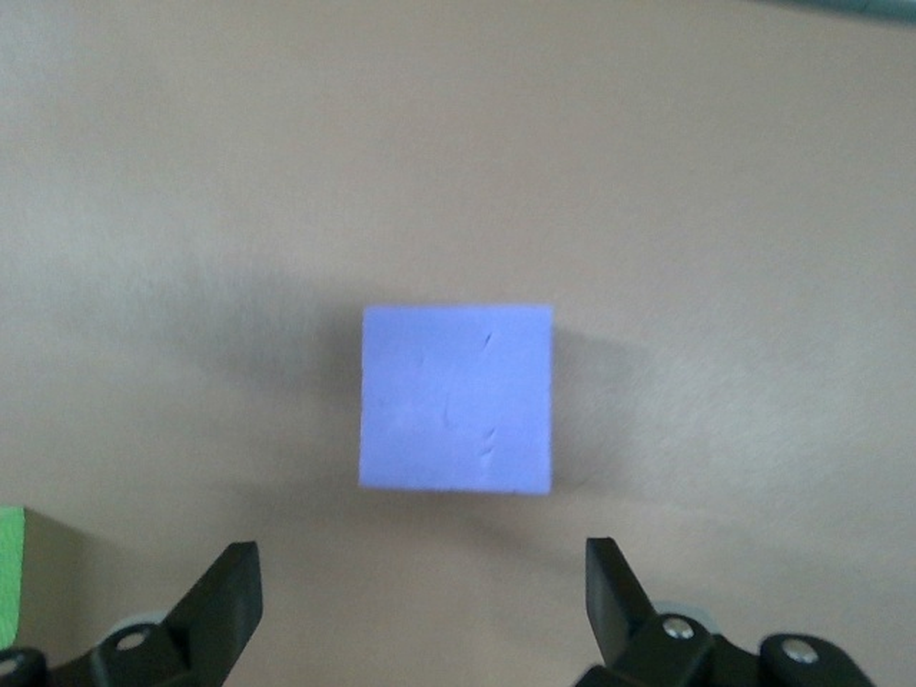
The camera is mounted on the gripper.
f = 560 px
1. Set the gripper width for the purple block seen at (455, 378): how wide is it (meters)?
0.062 m
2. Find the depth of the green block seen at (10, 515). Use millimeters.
252 mm
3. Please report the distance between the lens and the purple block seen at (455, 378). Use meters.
0.181 m
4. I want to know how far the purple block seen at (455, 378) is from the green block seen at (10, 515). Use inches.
8.9 in
